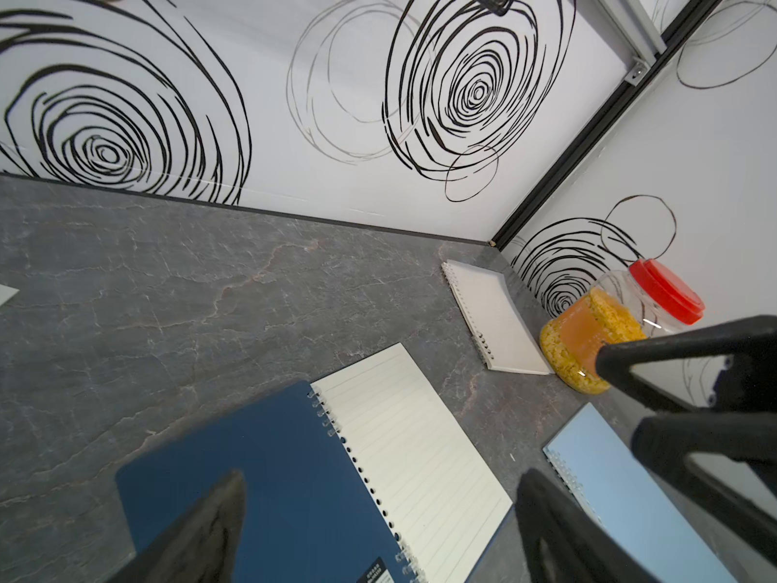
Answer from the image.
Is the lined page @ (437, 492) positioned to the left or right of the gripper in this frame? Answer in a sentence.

I'd say right.

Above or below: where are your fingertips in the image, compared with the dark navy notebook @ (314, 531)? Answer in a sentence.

In the image, the fingertips are above the dark navy notebook @ (314, 531).

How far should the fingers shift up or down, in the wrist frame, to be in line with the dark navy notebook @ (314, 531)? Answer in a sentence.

The dark navy notebook @ (314, 531) is 0.18 m down.

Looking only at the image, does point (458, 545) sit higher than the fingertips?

No.

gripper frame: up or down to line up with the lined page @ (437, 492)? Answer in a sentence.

To aim directly at the lined page @ (437, 492), the end effector must shift, in its own frame, down.

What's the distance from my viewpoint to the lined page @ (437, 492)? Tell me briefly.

0.32 m, roughly.

